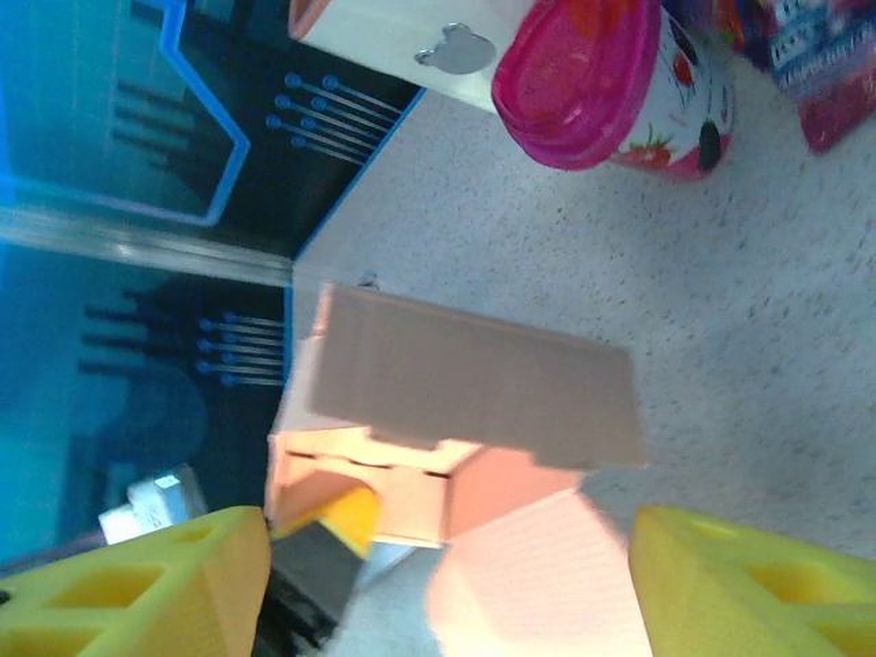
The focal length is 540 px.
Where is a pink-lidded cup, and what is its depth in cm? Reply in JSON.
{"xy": [600, 81], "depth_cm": 23.5}
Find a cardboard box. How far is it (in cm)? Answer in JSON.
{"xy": [470, 418], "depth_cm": 14.3}
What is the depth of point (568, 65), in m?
0.249
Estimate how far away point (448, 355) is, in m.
0.149
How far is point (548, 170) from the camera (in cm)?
41.4
